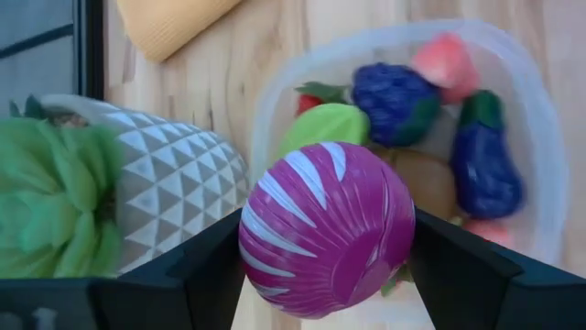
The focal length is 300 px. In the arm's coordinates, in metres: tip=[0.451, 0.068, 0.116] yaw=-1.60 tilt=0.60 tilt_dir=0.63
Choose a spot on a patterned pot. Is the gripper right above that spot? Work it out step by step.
Patterned pot: pixel (174, 187)
Going straight down, the gripper lands at: (323, 219)
Error right in the picture ~ -0.095 m
Error up in the picture ~ 0.015 m
Picture right, in the arm's axes = (cos(yaw), sin(yaw)) = (cos(-1.60), sin(-1.60)) = (-0.029, -1.000)
Picture up, in the arm's axes = (-sin(yaw), cos(yaw)) = (1.000, -0.029)
Move = error right * picture right + error up * picture up = -0.095 * (-0.029, -1.000) + 0.015 * (1.000, -0.029) = (0.018, 0.095) m
New position = tip + move = (0.451, 0.068) + (0.018, 0.095) = (0.469, 0.163) m
Length of the move = sqrt(0.018**2 + 0.095**2) = 0.097 m
Lined up (within 0.02 m)? 0.097 >= 0.02, so no
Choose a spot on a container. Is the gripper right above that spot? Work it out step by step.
Container: pixel (541, 183)
Going straight down, the gripper lands at: (323, 219)
Error right in the picture ~ 0.103 m
Error up in the picture ~ 0.017 m
Picture right, in the arm's axes = (cos(yaw), sin(yaw)) = (cos(-1.60), sin(-1.60)) = (-0.029, -1.000)
Picture up, in the arm's axes = (-sin(yaw), cos(yaw)) = (1.000, -0.029)
Move = error right * picture right + error up * picture up = 0.103 * (-0.029, -1.000) + 0.017 * (1.000, -0.029) = (0.014, -0.103) m
New position = tip + move = (0.451, 0.068) + (0.014, -0.103) = (0.465, -0.035) m
Length of the move = sqrt(0.014**2 + (-0.103)**2) = 0.104 m
Lined up (within 0.02 m)? 0.104 >= 0.02, so no
